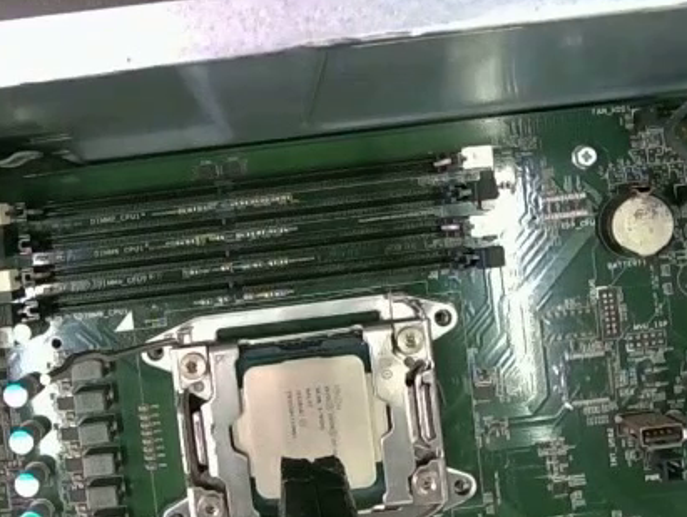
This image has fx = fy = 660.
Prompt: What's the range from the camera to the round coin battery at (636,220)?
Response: The round coin battery at (636,220) sits about 22.0 cm away.

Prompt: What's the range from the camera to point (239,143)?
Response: Point (239,143) sits about 20.3 cm away.

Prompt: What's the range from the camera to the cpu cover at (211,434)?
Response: The cpu cover at (211,434) sits about 20.9 cm away.

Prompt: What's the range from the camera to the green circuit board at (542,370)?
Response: The green circuit board at (542,370) sits about 22.6 cm away.

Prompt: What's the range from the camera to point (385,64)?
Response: Point (385,64) sits about 12.9 cm away.

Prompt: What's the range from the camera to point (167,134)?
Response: Point (167,134) sits about 18.1 cm away.

